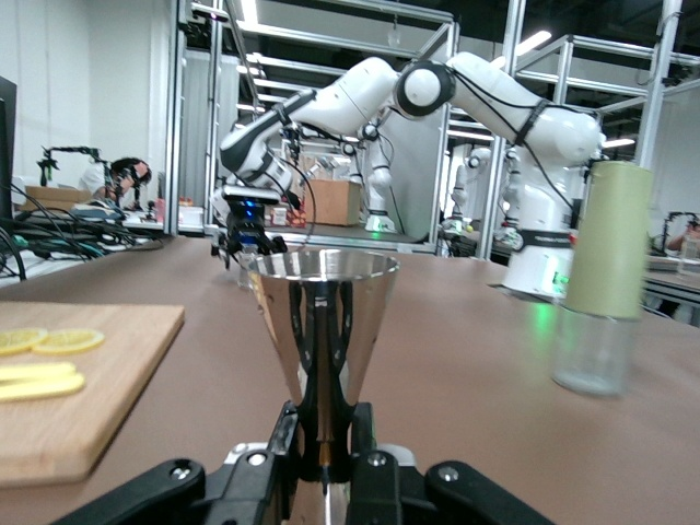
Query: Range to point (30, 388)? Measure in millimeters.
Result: 297 millimeters.
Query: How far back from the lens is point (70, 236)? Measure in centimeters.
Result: 109.4 centimeters.
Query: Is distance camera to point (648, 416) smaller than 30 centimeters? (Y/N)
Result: N.
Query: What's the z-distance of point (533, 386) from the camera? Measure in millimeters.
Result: 441 millimeters.
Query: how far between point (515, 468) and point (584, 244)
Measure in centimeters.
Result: 24.8 centimeters.
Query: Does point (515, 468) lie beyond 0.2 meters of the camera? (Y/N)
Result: Y.
